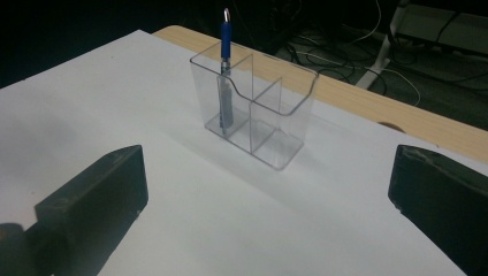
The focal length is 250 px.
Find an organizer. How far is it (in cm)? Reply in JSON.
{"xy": [254, 127], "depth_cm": 26.6}
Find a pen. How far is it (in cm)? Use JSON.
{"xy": [226, 28], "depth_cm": 28.0}
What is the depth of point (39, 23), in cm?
90.5
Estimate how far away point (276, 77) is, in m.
0.269
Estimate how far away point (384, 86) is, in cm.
142.8
